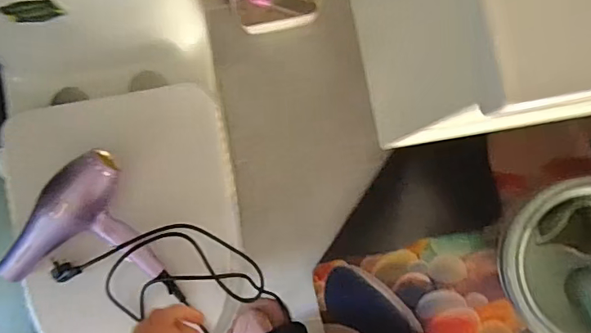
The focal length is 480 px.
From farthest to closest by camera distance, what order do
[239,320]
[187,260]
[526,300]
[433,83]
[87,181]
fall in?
[239,320] → [526,300] → [433,83] → [187,260] → [87,181]

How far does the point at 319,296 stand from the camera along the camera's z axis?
1.175 meters

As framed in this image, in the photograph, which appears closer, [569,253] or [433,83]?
[433,83]

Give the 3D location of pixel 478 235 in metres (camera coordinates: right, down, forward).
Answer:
(0.428, 0.161, 1.205)

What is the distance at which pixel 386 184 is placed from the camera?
117.7cm

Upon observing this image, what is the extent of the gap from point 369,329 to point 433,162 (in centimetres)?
41.7

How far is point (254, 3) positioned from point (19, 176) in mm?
689

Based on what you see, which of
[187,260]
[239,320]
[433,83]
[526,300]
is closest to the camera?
[187,260]

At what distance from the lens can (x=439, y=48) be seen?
791 mm

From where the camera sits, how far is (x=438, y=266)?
1198 millimetres

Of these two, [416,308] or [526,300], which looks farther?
[416,308]

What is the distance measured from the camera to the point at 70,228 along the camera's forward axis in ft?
2.286

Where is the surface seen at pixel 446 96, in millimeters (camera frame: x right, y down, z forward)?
(235, -113, 790)

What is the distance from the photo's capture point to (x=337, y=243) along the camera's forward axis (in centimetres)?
118.7

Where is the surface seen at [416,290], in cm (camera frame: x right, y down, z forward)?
(27.7, 28.8, 117.9)

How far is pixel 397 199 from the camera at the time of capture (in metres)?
1.181

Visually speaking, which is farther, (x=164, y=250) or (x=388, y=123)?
(x=388, y=123)

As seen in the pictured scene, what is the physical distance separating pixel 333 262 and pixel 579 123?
66.6 cm

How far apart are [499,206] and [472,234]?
0.090m

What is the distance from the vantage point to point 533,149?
1.304 meters

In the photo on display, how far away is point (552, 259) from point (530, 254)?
0.052 m

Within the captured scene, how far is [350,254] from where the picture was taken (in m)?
1.184

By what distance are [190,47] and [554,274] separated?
0.864 metres
